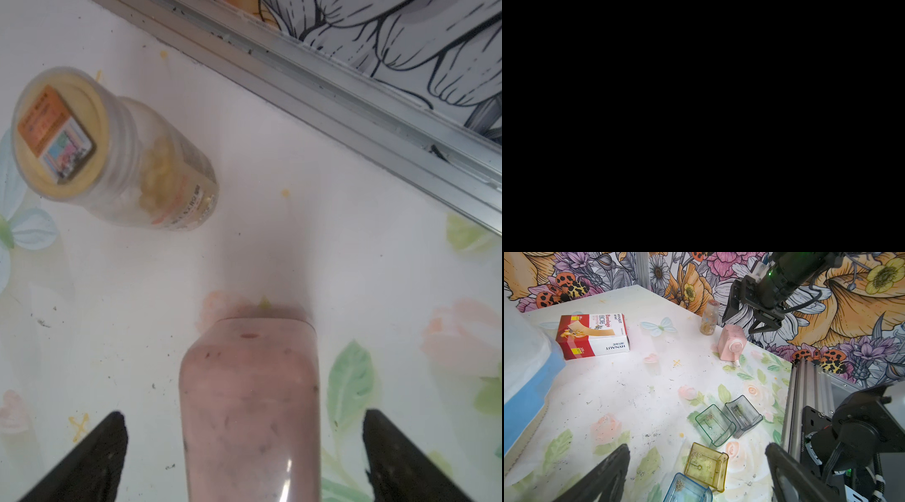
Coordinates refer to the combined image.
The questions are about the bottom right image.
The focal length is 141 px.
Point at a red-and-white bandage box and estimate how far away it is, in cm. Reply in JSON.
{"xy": [593, 336], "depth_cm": 31.2}
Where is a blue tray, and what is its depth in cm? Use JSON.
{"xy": [688, 490], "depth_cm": 20.9}
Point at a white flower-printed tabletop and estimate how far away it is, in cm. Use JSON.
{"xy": [634, 392], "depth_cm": 29.4}
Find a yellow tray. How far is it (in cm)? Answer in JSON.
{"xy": [706, 466], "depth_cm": 23.3}
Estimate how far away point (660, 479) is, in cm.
21.3
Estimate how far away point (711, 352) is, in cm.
42.8
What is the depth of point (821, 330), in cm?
42.9
